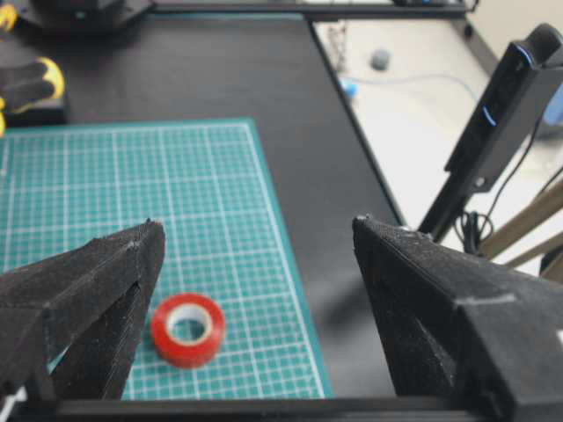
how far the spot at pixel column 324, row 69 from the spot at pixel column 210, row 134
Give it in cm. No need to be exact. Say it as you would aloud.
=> twenty-one centimetres
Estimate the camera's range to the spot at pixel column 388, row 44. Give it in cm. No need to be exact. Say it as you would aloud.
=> two hundred twenty-eight centimetres
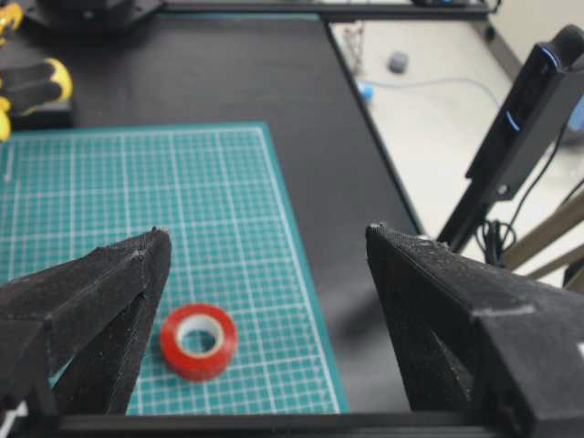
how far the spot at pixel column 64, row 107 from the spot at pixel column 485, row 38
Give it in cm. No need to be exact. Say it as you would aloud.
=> two hundred twenty-seven centimetres
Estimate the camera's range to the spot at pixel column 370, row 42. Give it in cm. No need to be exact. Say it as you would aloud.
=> two hundred twenty-nine centimetres
